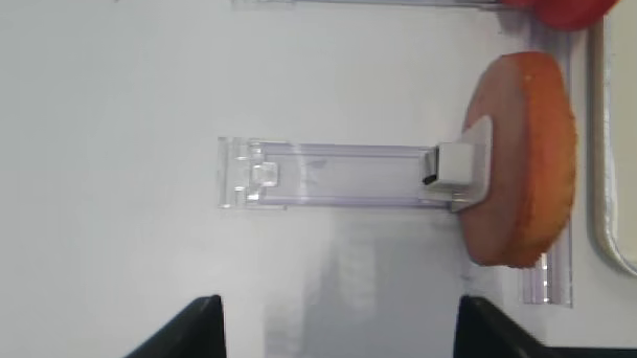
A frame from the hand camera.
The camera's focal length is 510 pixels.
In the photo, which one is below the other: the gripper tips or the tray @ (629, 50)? the gripper tips
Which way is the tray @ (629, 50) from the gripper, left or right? right
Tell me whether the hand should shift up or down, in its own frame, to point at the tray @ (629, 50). up
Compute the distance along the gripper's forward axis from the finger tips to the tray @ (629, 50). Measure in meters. 0.197
